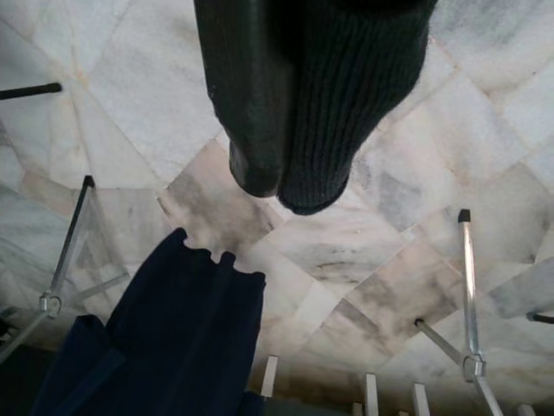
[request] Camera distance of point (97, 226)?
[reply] Point (97, 226) lies at roughly 44.3 in from the camera.
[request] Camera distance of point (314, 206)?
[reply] Point (314, 206) lies at roughly 3.7 in from the camera.
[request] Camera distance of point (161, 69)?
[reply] Point (161, 69) lies at roughly 31.6 in from the camera.
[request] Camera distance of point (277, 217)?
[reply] Point (277, 217) lies at roughly 38.5 in from the camera.
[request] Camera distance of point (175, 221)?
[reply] Point (175, 221) lies at roughly 41.5 in from the camera.
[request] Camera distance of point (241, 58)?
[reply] Point (241, 58) lies at roughly 2.7 in from the camera.
